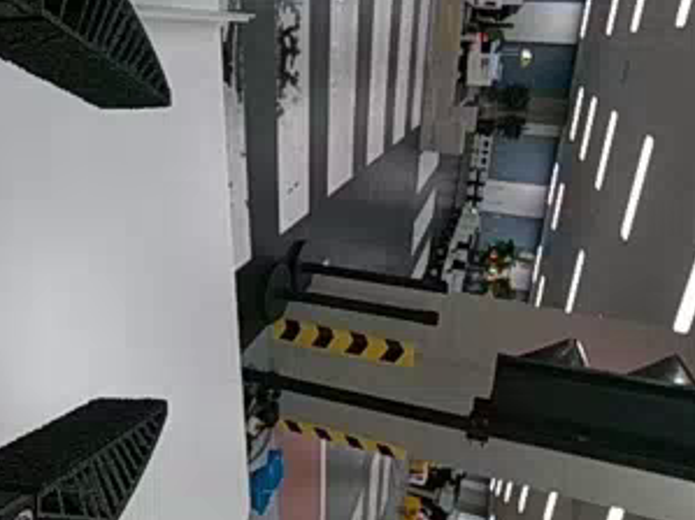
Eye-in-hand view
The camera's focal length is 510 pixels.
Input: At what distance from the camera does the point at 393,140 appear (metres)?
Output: 5.1
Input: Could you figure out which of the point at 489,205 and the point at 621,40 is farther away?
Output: point at 489,205
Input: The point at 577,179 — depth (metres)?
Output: 10.1
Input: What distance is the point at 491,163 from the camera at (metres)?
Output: 15.0
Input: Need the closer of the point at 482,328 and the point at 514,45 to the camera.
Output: point at 482,328
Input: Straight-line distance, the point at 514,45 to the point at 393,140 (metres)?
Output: 11.0
